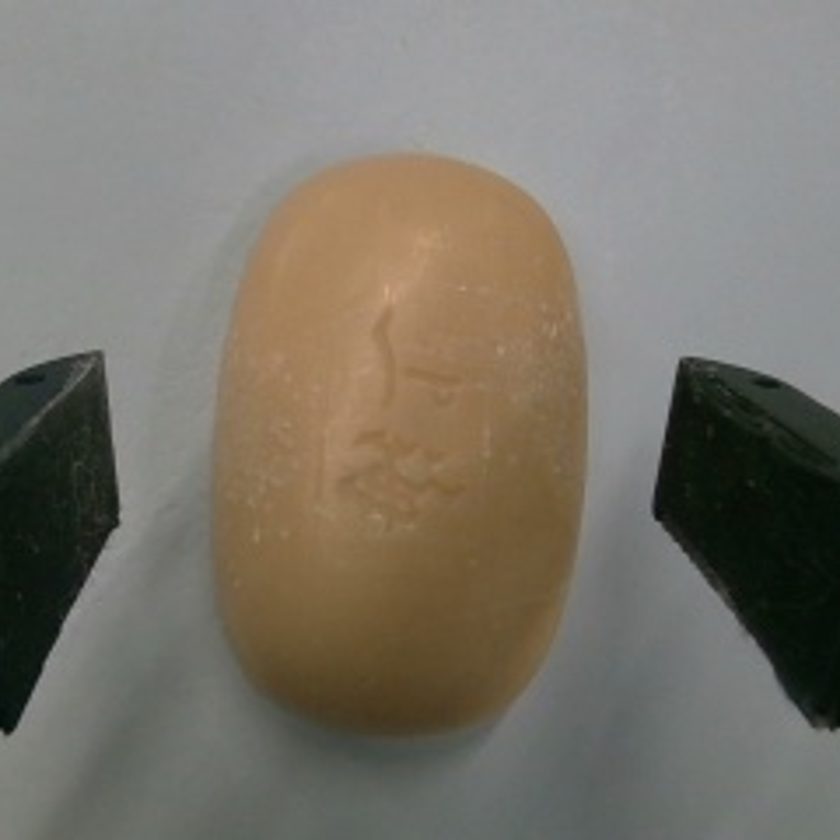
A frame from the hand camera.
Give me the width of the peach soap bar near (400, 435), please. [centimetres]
About 5.7 cm
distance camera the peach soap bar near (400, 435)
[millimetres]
About 111 mm
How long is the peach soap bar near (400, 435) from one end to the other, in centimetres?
About 9.1 cm
